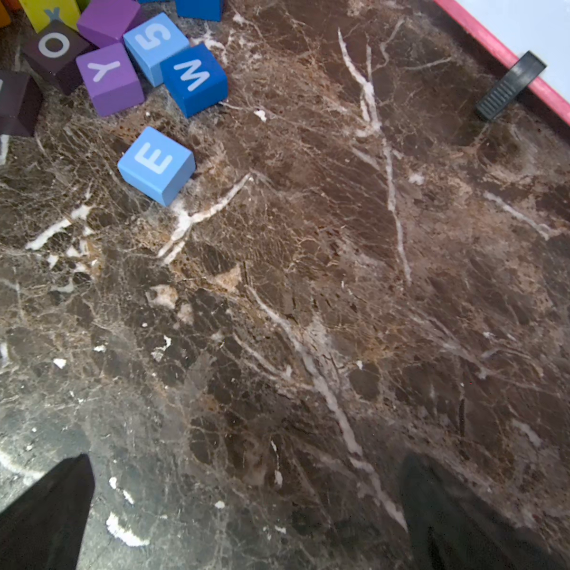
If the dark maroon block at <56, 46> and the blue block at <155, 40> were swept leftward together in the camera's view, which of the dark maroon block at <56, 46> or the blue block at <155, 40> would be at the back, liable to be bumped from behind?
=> the blue block
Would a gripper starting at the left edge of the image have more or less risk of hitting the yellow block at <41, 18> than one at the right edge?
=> more
